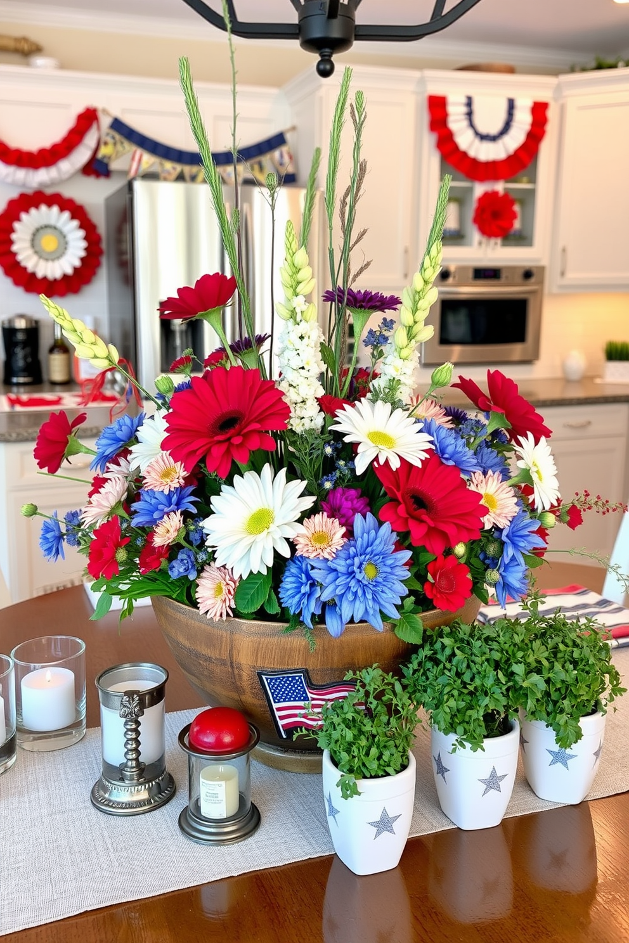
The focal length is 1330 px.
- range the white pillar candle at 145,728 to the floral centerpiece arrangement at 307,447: 0.284 m
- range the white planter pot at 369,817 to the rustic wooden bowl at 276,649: 0.154 m
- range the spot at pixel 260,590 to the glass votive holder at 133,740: 0.184 m
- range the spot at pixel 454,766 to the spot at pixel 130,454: 0.392 m
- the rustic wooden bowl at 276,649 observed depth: 1.092 m
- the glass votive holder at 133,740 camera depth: 1.134 m
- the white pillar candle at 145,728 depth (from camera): 1.149 m
